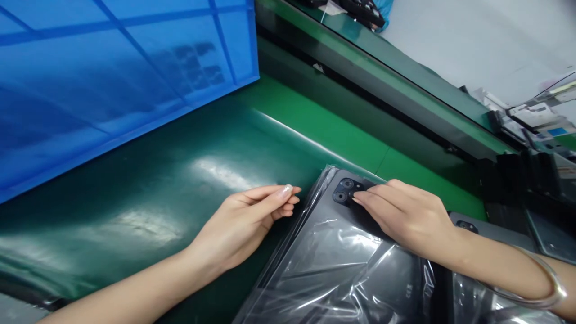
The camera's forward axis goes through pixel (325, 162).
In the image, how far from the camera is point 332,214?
16.5 centimetres

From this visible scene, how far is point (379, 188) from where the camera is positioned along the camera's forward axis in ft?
0.485

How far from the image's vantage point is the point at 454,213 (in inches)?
7.38

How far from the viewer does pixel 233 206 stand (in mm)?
147

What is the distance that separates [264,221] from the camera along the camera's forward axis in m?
0.171

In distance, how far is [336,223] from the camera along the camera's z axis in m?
0.162

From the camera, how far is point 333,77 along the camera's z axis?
0.449 meters

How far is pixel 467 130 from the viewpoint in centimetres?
60.8

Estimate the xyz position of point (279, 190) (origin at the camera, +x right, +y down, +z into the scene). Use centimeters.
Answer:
(-5.0, 4.1, 15.5)

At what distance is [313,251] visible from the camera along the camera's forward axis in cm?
14.5

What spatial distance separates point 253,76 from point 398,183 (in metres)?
0.384

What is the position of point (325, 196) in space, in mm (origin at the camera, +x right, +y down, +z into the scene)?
(1, 55, 174)

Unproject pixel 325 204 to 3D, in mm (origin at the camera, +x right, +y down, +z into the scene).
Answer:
(0, 65, 169)
